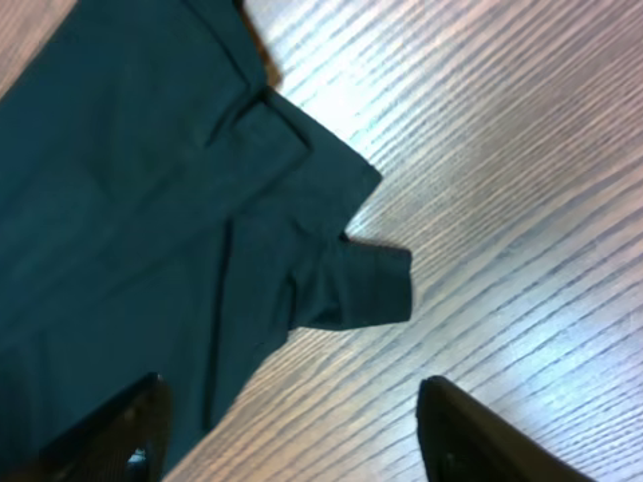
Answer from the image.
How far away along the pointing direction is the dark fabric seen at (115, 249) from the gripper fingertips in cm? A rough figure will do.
18
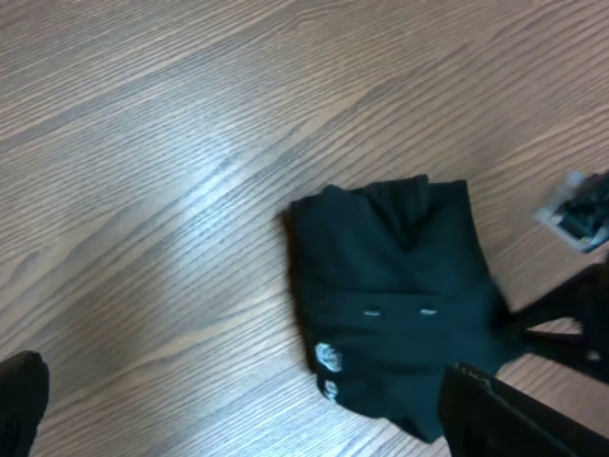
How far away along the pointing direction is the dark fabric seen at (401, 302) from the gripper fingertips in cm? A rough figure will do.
20
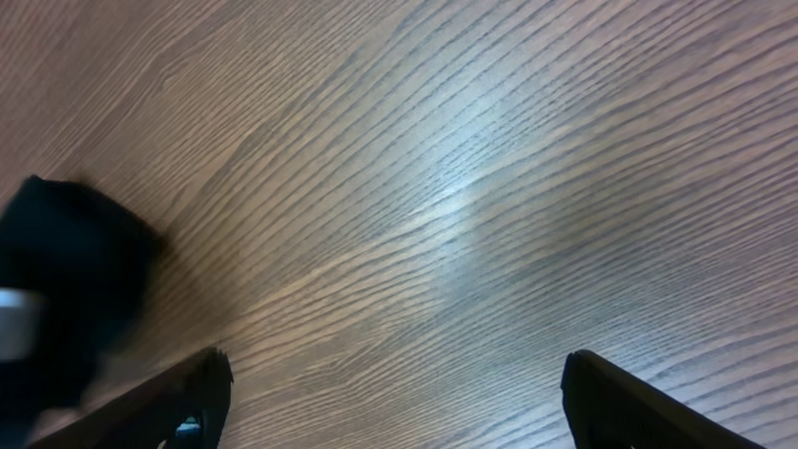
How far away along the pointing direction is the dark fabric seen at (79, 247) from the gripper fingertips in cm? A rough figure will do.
24
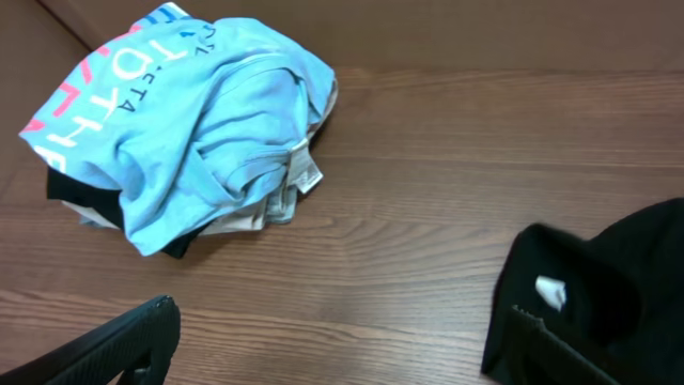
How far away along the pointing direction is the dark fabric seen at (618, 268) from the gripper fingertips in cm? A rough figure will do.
22
